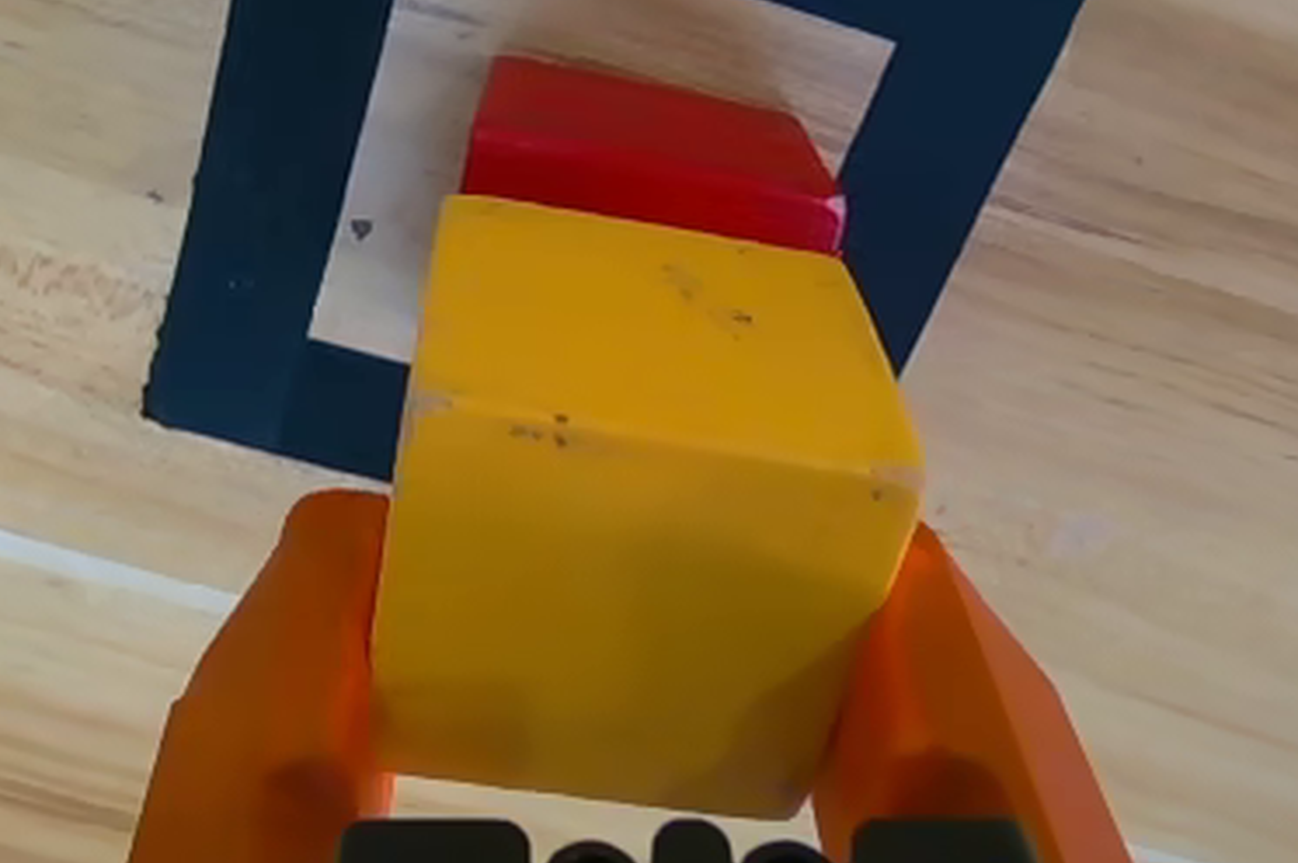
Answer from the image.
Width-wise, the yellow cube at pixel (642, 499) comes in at 0.04 m.
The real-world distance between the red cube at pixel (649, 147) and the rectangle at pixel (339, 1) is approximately 0.05 m.
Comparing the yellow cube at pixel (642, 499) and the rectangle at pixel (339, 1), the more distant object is the rectangle.
